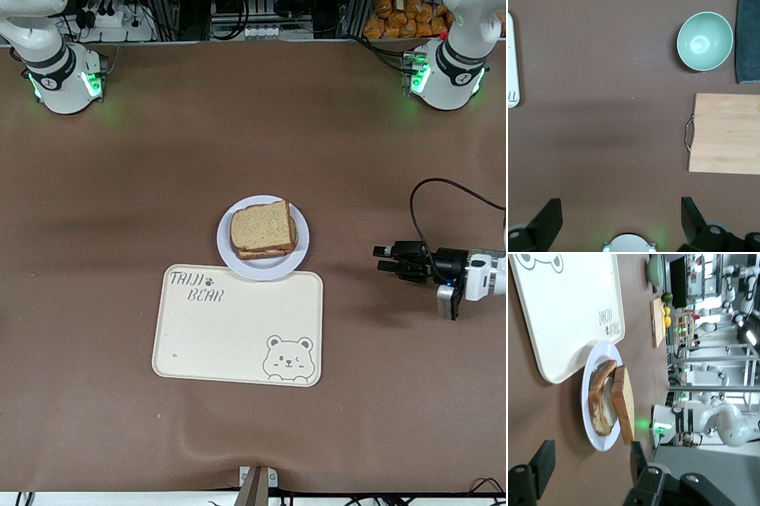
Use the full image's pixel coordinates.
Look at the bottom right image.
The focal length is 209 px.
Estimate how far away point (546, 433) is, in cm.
29.8
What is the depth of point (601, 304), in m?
0.472
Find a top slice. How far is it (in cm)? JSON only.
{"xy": [624, 403], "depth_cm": 35.8}
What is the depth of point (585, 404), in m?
0.337
